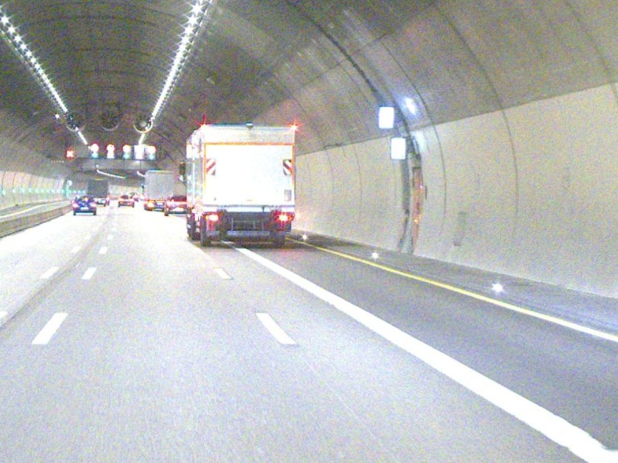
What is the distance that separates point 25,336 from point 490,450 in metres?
11.1

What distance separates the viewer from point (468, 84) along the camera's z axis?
156ft

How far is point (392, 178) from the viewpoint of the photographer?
70143mm

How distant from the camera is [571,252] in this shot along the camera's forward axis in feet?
128

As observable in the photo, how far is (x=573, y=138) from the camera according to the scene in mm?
38871

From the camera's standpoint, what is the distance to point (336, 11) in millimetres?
57964

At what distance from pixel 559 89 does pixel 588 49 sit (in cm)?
399

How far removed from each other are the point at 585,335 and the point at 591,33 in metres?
8.19

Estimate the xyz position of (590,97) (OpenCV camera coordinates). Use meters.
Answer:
(4.26, -2.02, 36.21)

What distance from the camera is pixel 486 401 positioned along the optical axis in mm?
17938

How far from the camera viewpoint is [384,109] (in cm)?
6511

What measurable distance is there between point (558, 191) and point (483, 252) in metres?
8.47

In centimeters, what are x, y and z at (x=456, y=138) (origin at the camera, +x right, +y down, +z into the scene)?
(332, -207, 5347)

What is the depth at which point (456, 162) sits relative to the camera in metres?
54.7

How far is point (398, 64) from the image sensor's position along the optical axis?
56.5 m

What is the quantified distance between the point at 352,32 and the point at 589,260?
73.3 feet

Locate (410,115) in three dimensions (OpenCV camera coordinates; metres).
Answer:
(2.47, -2.80, 58.11)
